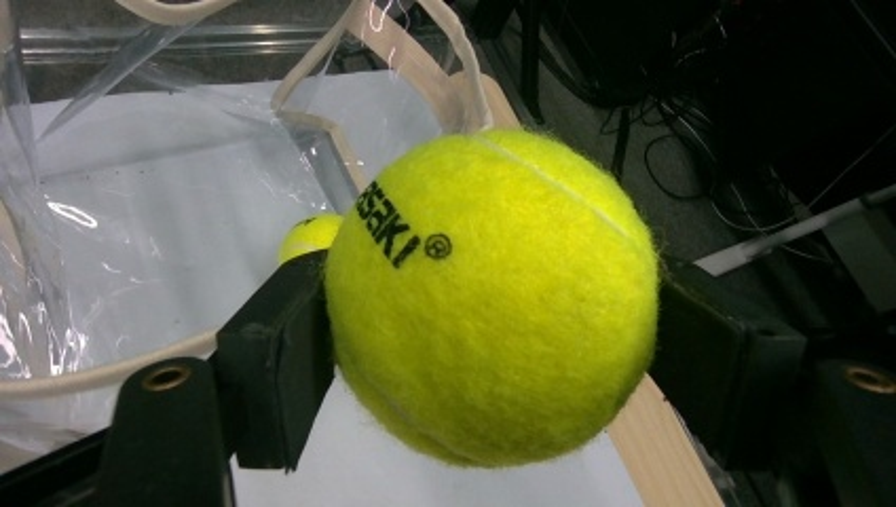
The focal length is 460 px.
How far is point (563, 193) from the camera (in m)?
0.07
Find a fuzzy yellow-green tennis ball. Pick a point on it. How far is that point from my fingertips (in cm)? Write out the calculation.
Where the fingertips would meet: at (483, 279), depth ≈ 11.2 cm
Fuzzy yellow-green tennis ball: at (493, 279), depth ≈ 6.9 cm
Forward = object depth − fingertip depth = 6.9 − 11.2 = -4.3 cm
Right of the fingertips ≈ -0.2 cm
Down from the fingertips ≈ -0.3 cm
Straight-line distance = √(forward² + right² + down²) = √((-4.3)² + (-0.2)² + (-0.3)²) = 4.3 cm
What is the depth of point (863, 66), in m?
1.09
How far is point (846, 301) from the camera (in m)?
1.52
